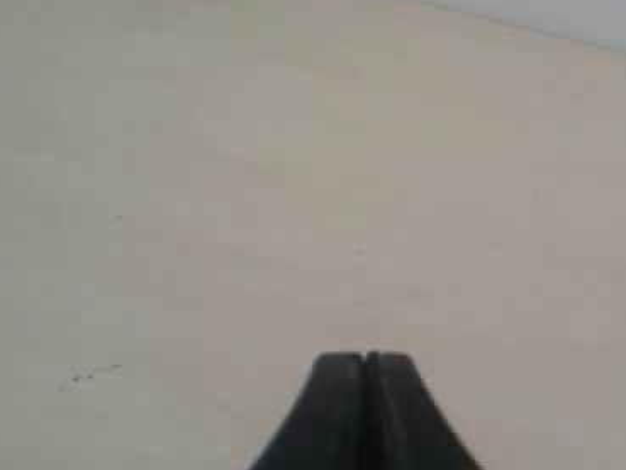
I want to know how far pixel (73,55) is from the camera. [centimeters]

49.3 cm

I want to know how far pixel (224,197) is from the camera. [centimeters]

41.4 cm

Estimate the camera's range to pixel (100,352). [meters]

0.328 m

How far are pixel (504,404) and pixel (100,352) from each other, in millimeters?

161 mm

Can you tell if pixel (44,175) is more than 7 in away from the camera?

yes

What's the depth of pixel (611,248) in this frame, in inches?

17.3 in

